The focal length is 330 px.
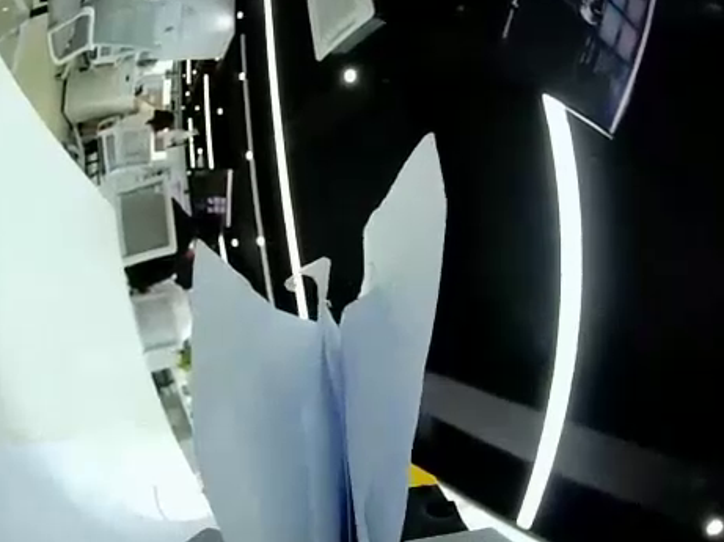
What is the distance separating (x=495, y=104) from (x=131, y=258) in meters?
2.579

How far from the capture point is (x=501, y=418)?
2349 millimetres

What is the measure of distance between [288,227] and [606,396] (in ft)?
12.906

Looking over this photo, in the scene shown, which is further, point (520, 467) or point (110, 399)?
point (520, 467)

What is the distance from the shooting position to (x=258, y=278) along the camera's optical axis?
5.935m

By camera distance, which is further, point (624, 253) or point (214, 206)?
point (214, 206)

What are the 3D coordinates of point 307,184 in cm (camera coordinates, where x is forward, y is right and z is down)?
(393.1, -65.9, -106.6)

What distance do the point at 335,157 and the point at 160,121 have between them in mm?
2005

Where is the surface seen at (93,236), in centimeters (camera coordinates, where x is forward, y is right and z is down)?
(40.4, -43.1, -6.8)

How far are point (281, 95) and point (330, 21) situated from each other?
1.595 m

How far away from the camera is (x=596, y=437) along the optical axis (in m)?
1.687

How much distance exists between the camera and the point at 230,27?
472.6 cm

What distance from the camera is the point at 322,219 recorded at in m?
3.829

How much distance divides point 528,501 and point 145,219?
3287 millimetres

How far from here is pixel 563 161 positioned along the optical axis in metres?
1.432

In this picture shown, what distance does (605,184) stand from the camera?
1516mm

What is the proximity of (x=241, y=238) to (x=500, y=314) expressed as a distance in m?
5.283

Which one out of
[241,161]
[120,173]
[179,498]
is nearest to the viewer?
[179,498]

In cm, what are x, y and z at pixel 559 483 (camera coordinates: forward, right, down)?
(189.9, 163.9, 164.0)

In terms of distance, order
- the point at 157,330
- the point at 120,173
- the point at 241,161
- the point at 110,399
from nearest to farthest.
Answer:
1. the point at 110,399
2. the point at 157,330
3. the point at 120,173
4. the point at 241,161

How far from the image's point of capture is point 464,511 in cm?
244.7

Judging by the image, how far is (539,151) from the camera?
71.93 inches

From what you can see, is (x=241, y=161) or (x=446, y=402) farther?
(x=241, y=161)
